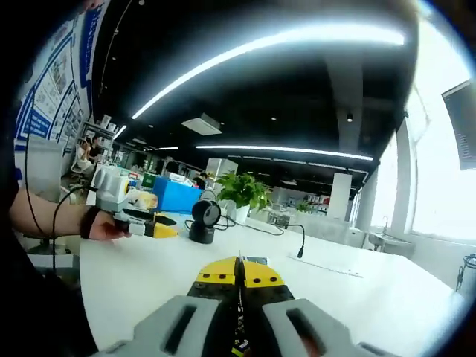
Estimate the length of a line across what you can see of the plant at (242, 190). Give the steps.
Real span ≈ 20.5 cm
Edge pixels: (242, 206), (244, 173)
Span in pixels = √((244 - 242)² + (206 - 173)²) = 33 px
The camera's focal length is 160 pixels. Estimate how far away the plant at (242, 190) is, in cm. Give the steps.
Depth = focal length · real span / span in pixels = 160 · 20.5 / 33 = 99.4 cm
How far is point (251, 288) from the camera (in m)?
0.070
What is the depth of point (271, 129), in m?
3.677
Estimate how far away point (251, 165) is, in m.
5.667
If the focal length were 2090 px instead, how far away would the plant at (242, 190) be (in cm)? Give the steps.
Depth = focal length · real span / span in pixels = 2090 · 20.5 / 33 = 1298.3 cm
